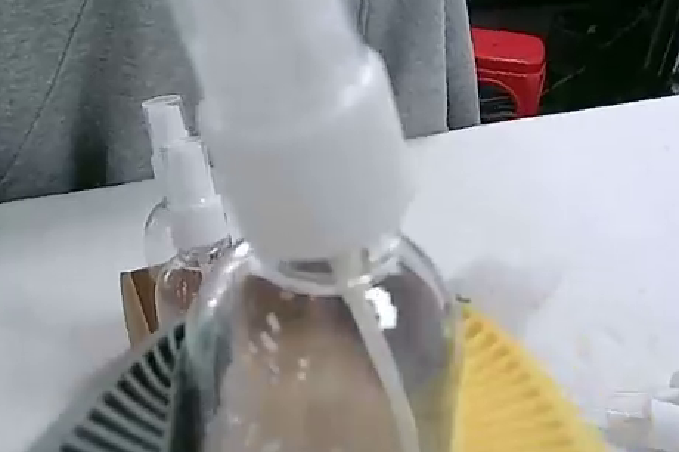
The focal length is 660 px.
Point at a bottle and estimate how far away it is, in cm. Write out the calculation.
Pixel: (197, 220)
Endpoints: (169, 233), (228, 235)
Size in pixels = √((228 − 169)² + (235 − 233)²) = 59 px
True size ≈ 2.4 cm
Distance = focal length × true size ÷ size in pixels = 660 × 2.4 ÷ 59 = 26.8 cm
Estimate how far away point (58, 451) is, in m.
0.086
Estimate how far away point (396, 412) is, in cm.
9.4
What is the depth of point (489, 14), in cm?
218.2
